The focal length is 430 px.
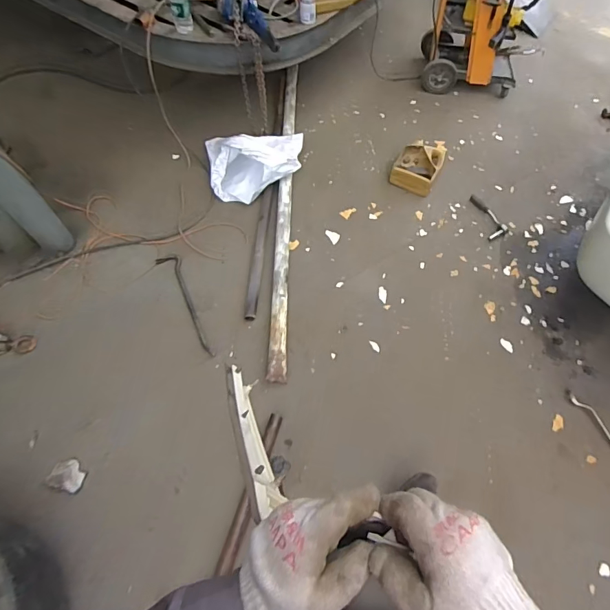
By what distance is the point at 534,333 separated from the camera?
5.301 feet

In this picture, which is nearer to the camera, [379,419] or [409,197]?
[379,419]

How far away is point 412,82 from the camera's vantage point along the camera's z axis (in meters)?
2.38

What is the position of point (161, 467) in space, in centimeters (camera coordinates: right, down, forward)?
(-41.9, 48.1, 142.0)

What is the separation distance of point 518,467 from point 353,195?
1278 millimetres

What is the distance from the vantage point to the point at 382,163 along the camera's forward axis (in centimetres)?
206.8

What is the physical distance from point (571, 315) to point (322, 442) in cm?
109.3

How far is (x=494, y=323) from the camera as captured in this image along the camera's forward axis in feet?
5.38

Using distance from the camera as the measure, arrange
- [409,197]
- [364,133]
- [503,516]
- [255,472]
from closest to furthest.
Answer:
[255,472] → [503,516] → [409,197] → [364,133]

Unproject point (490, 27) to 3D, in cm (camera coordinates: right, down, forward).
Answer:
(93.6, -140.2, 195.8)

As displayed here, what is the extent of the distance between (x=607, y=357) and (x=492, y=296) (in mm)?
467

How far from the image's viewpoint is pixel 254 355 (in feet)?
5.20

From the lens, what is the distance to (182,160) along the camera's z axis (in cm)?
205.4

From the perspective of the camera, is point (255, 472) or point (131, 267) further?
point (131, 267)

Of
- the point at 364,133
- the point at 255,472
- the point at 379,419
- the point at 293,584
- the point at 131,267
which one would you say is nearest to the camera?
the point at 293,584

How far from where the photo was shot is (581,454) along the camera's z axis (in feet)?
4.58

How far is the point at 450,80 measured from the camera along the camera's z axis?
225.6 centimetres

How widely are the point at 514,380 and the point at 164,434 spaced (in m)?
1.20

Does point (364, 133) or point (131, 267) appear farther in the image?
point (364, 133)

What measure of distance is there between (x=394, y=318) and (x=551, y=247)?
0.82 metres

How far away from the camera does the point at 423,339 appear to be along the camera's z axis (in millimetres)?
1617

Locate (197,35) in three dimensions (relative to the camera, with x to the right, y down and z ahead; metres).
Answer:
(-0.432, -1.111, 1.730)

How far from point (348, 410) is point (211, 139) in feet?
4.56
